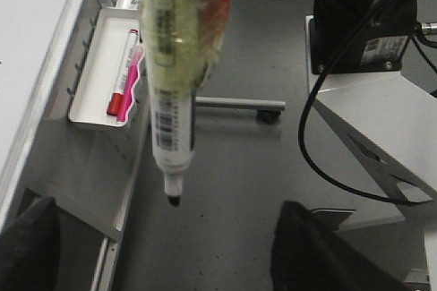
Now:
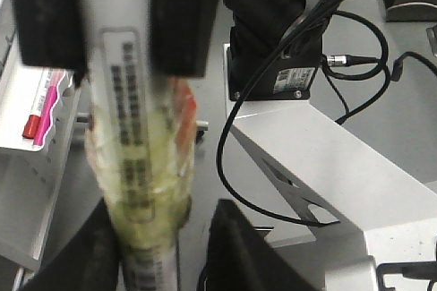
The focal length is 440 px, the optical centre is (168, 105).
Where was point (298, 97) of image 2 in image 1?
[388, 68]
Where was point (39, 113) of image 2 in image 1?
[122, 91]
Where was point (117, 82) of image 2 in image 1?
moved
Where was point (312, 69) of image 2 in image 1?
[405, 38]
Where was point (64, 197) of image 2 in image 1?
[142, 175]
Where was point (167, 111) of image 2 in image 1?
moved
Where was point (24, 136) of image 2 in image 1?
[108, 113]
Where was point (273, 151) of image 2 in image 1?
[359, 126]
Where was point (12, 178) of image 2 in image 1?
[97, 153]
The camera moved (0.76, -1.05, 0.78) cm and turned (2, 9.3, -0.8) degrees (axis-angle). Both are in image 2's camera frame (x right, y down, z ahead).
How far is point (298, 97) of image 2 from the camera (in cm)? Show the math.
In image 1: (388, 68)
Lens distortion: small
Corrected for the turn = (388, 68) rotated by (-2, -9.3, 0.8) degrees = (305, 88)
Shift in y = 88 − 97 = -9 px, too small to triangulate
Estimated depth ≈ 53.1 cm
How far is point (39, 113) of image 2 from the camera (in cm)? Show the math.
In image 1: (122, 91)
Lens distortion: small
Corrected for the turn = (122, 91) rotated by (-2, -9.3, 0.8) degrees = (48, 105)
Shift in x = 48 − 39 = 9 px, too small to triangulate
Estimated depth ≈ 60.3 cm
